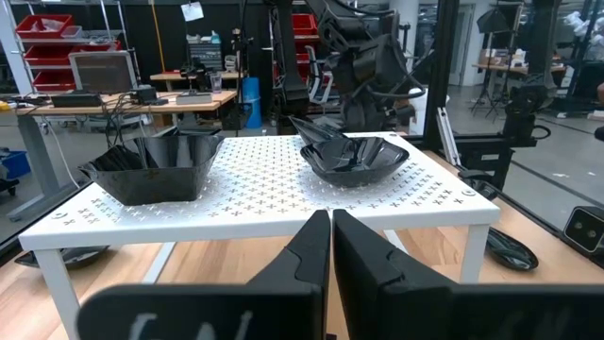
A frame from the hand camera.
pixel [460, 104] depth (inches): 158.4
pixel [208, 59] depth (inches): 191.2
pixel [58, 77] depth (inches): 179.5
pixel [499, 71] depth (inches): 163.3
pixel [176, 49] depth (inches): 188.3
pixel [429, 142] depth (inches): 30.4
